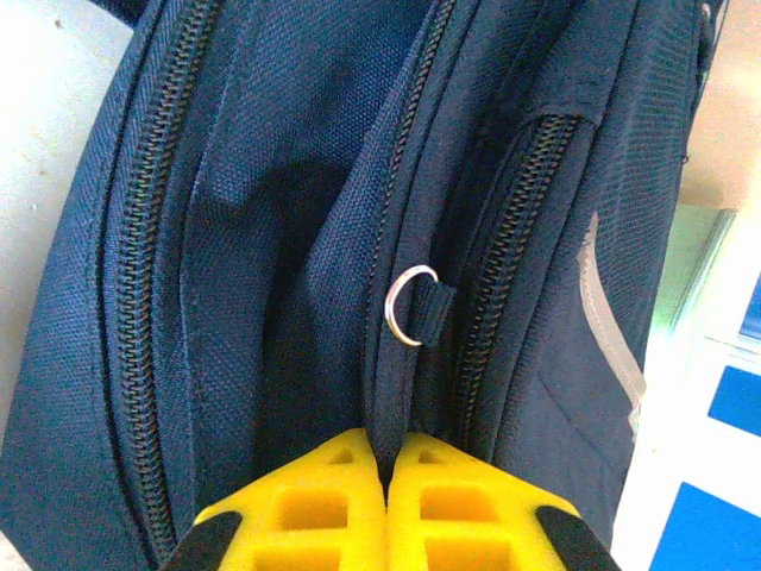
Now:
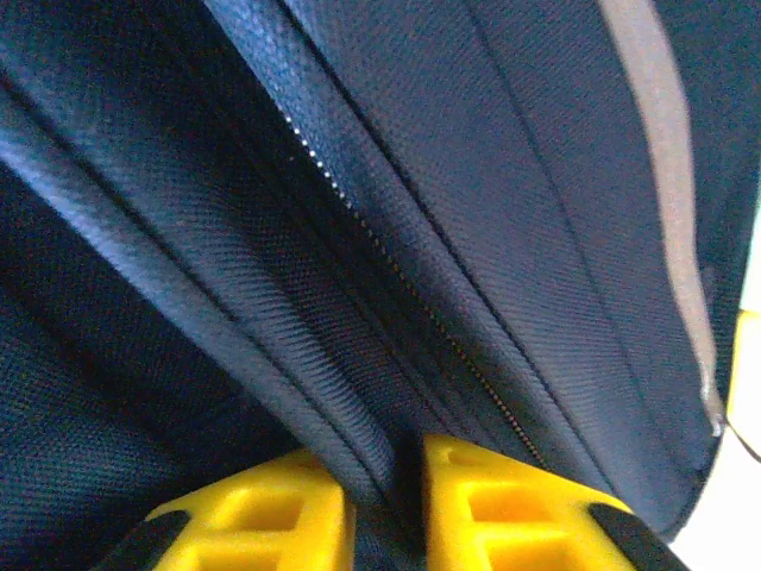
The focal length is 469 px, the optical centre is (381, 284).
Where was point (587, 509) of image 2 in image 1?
on the gripper
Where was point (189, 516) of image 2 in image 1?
on the gripper
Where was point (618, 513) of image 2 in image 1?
on the gripper
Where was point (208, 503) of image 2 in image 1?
on the gripper
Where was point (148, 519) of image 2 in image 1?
on the gripper
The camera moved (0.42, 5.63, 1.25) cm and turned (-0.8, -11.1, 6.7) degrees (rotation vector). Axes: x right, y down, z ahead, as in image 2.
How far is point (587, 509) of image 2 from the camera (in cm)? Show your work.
Match in image 1: it moves with the camera, so can't triangulate
Depth ~ 6.2 cm
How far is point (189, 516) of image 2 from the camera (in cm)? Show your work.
Match in image 1: it moves with the camera, so can't triangulate
Depth ~ 6.2 cm
